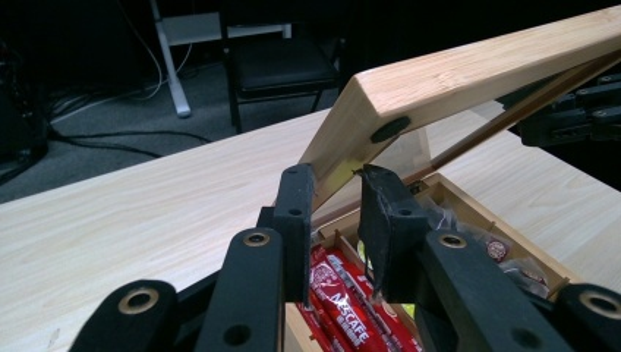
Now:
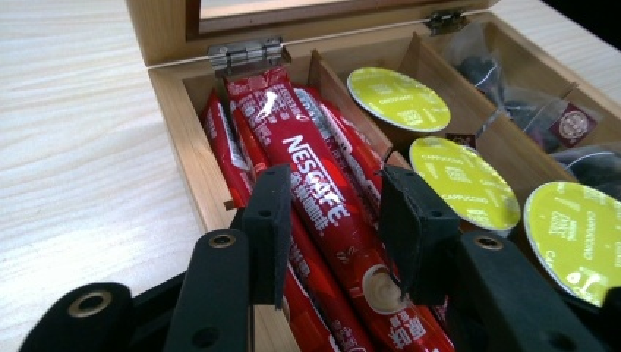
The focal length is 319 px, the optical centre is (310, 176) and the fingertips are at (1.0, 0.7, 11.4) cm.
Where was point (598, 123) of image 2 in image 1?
[510, 247]
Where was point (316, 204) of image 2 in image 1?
[353, 332]
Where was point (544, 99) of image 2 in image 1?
[478, 231]
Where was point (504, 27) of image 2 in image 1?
[447, 183]
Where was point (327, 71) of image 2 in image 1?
[345, 242]
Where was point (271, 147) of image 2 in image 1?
[325, 301]
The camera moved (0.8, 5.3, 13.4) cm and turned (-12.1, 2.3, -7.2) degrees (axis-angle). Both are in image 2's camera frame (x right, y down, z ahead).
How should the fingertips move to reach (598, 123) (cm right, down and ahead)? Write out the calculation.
Same point in image 1: (510, 247)
Lens distortion: small
Without the rotation = (510, 247) rotated by (12.1, -2.3, 7.2) degrees = (481, 200)
Shift in x = 481 − 598 = -117 px
Pixels from centre = 481 − 310 = 171 px
Depth = (focal length × move right − pixels from centre × move ahead) ÷ shift = (319 × 0.8 − 171 × 13.4) ÷ (-117) = (255.2 − 2291.4) ÷ (-117) = -2036.2 ÷ (-117) = 17.4 cm
Right of the camera ≈ 15.9 cm
Down from the camera ≈ -2.9 cm
From the fingertips = (right, down, depth) − fingertips = (15.9, -2.9, 17.4) − (1.0, 0.7, 11.4) = (14.9, -3.6, 6.0) cm
Between the fingers? no
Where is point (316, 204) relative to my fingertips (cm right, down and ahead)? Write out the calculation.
Same point in image 1: (353, 332)
Lens distortion: small
Without the rotation = (353, 332) rotated by (12.1, -2.3, 7.2) degrees = (323, 258)
Shift in y = 258 − 204 = 54 px
Pixels from centre = 258 − 176 = 82 px
Depth = (focal length × move down − pixels from centre × move ahead) ÷ shift = (319 × 5.3 − 82 × 13.4) ÷ 54 = (1690.7 − 1098.8) ÷ 54 = 591.9 ÷ 54 = 11.0 cm
Right of the camera = (x − centre x) × depth ÷ focal length = (316 − 310) × 11.0 ÷ 319 = 0.2 cm
Down from the camera = (y − centre y) × depth ÷ focal length = (204 − 176) × 11.0 ÷ 319 = 1.0 cm
From the fingertips = (right, down, depth) − fingertips = (0.2, 1.0, 11.0) − (1.0, 0.7, 11.4) = (-0.8, 0.3, -0.4) cm
Between the fingers? yes
